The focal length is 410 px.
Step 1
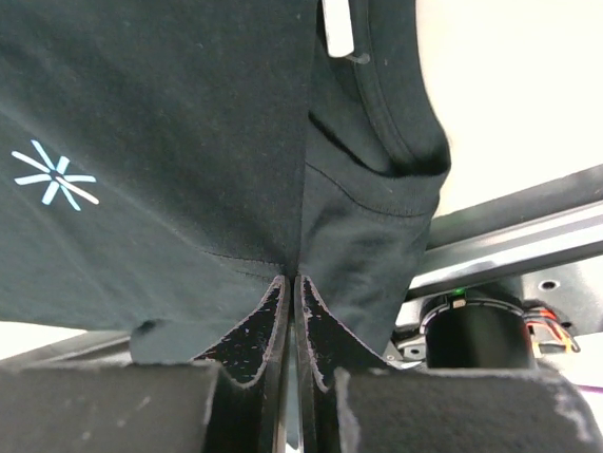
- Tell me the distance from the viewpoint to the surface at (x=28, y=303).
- 15.3 inches
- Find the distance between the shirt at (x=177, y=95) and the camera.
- 7.5 inches
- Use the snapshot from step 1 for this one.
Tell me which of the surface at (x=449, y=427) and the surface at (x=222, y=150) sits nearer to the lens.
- the surface at (x=449, y=427)
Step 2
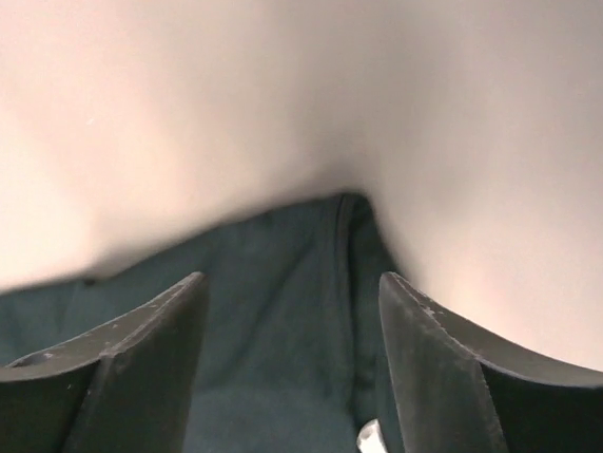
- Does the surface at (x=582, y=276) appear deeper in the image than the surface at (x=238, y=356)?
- no
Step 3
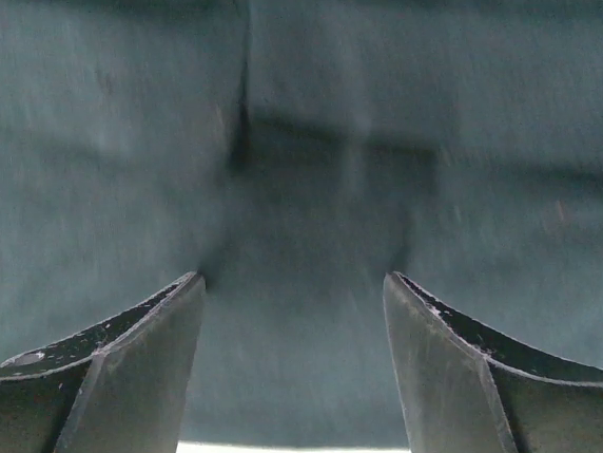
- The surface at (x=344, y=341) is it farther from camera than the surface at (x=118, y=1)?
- yes
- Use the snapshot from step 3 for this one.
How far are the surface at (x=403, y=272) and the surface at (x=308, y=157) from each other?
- 2.1 inches
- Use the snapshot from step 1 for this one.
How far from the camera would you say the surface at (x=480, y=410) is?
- 1.2 inches
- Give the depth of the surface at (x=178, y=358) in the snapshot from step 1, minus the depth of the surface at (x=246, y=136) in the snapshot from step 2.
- 8.4 inches
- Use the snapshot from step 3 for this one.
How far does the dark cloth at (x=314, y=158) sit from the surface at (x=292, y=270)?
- 1.7 inches
